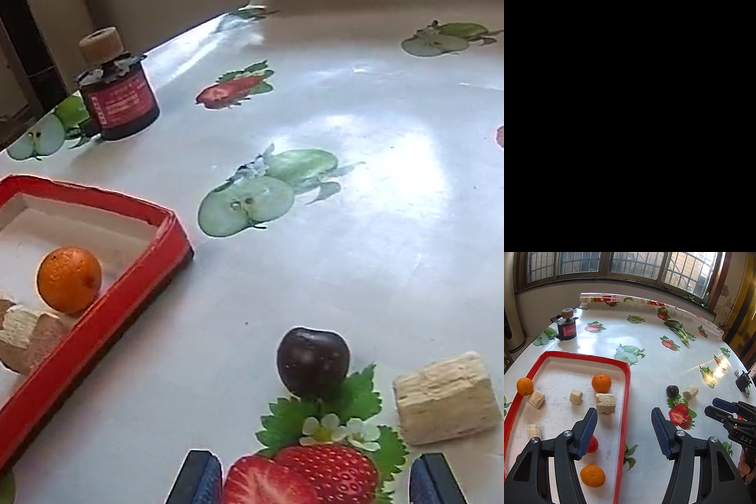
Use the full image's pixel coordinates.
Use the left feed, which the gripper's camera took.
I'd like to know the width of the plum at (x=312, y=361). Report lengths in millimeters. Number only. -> 28
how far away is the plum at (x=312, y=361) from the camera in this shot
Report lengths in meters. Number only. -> 0.202
